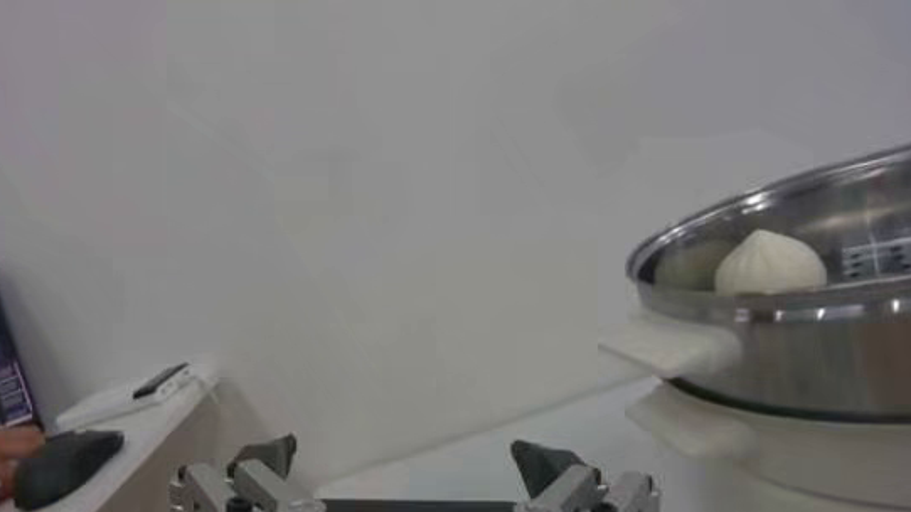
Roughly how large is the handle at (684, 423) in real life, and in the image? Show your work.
Physical size ≈ 8.1 cm
Opposite edges: (640, 401), (745, 454)
Apparent size = √((745 − 640)² + (454 − 401)²) = 118 px
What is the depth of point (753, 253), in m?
0.431
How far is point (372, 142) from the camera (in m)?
0.669
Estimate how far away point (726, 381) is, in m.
0.327
